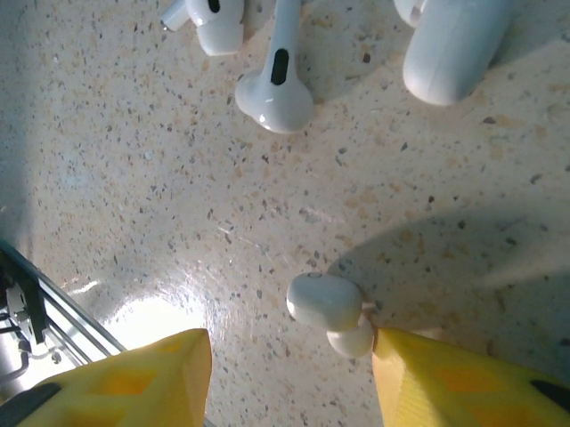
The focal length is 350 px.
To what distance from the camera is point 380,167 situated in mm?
84

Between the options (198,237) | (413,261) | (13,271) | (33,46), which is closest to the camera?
(413,261)

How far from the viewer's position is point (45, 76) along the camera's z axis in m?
0.183

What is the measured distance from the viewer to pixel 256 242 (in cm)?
11.8

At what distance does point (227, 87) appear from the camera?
10.8 cm

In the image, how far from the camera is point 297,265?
0.109 m

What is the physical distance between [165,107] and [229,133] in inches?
1.34

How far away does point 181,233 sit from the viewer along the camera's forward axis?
0.472 feet

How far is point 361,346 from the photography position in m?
0.097

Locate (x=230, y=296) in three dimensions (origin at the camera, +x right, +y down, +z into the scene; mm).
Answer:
(-22, 31, 135)

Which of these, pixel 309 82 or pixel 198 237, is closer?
pixel 309 82

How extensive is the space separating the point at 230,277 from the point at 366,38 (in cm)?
9.2

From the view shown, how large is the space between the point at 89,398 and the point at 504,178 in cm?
8.7

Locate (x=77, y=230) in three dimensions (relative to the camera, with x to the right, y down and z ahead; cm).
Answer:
(-12.9, 0.8, 21.4)

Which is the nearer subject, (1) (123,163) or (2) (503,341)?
(2) (503,341)

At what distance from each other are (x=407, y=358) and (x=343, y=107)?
2.33 inches

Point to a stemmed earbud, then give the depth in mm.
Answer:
(277, 84), 78 mm

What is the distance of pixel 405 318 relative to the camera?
0.091 metres
